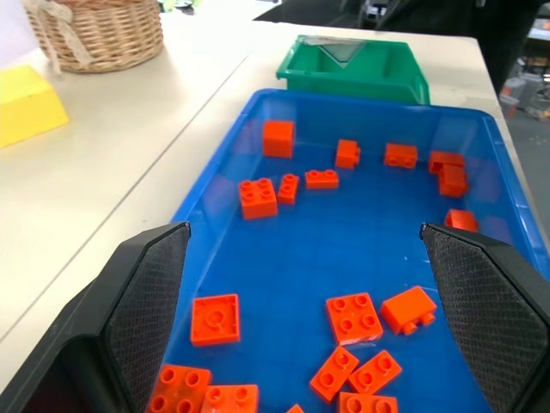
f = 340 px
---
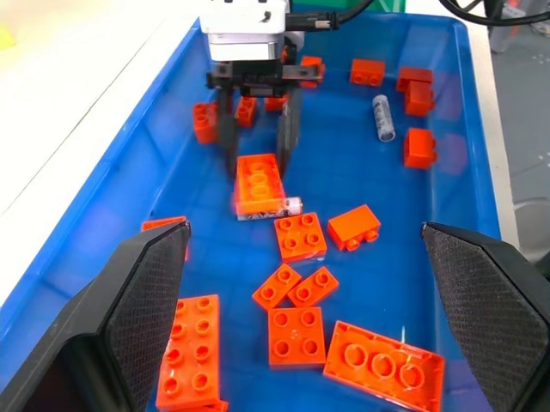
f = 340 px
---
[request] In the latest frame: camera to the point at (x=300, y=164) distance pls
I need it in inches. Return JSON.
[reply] {"value_in": 10.7}
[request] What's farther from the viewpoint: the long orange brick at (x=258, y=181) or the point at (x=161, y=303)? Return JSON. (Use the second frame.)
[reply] {"value": "long orange brick at (x=258, y=181)"}
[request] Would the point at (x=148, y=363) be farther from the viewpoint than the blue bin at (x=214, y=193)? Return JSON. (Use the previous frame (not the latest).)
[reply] {"value": false}
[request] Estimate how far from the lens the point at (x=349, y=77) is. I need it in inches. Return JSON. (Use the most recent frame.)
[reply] {"value_in": 13.0}
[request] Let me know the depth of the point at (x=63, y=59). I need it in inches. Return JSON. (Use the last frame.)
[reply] {"value_in": 15.0}
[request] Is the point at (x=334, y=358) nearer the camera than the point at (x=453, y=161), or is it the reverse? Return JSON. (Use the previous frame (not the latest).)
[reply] {"value": "point at (x=334, y=358)"}
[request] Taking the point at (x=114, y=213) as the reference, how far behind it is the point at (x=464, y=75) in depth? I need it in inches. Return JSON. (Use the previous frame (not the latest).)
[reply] {"value_in": 8.4}
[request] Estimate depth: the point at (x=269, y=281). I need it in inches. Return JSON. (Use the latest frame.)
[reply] {"value_in": 8.3}
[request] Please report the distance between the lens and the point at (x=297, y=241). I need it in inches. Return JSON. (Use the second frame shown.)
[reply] {"value_in": 8.6}
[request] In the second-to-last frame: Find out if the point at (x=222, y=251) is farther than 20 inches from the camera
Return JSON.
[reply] {"value": false}
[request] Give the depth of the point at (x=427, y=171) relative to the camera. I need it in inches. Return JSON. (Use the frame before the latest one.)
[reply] {"value_in": 13.2}
